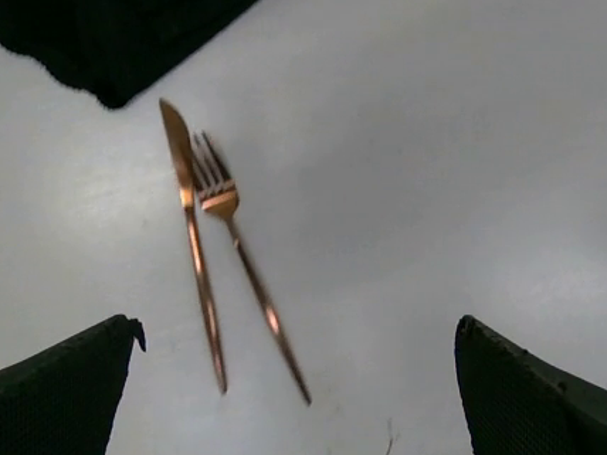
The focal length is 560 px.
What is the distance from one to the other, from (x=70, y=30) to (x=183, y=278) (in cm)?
17.4

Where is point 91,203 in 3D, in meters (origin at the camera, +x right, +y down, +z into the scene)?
(-0.144, -0.016, 0.383)

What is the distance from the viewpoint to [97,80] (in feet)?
1.194

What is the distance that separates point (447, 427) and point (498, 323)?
0.094 m

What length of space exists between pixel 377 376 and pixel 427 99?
208 mm

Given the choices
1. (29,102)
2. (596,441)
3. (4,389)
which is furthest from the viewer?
(29,102)

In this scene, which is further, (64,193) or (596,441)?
(64,193)

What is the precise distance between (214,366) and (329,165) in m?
0.169

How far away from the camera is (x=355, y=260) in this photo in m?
0.407

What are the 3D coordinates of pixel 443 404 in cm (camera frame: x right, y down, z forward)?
(11.1, 14.1, 43.3)

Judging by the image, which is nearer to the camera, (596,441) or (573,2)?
(596,441)

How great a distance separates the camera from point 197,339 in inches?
15.92

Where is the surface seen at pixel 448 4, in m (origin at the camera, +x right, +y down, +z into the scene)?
(0.099, -0.151, 0.385)

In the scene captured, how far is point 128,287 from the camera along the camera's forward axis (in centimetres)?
39.4

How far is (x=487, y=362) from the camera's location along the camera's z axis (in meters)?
0.120

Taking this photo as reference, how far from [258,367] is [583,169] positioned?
28.4 cm

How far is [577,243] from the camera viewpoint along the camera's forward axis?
421 millimetres

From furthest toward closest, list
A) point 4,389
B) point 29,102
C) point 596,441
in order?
point 29,102, point 4,389, point 596,441

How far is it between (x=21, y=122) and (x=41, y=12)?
0.071m

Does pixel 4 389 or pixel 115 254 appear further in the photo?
pixel 115 254

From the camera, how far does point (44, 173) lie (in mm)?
376

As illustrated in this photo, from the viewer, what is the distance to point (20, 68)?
36.5 centimetres

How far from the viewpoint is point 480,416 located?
125mm
